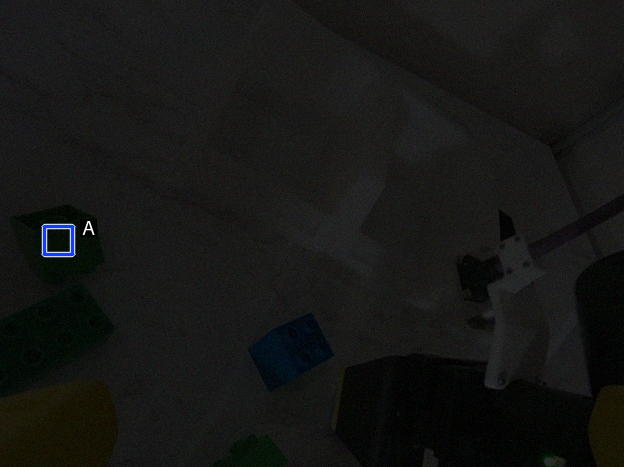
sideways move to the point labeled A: Left by 15.4 centimeters.
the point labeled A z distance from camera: 24.5 centimeters.
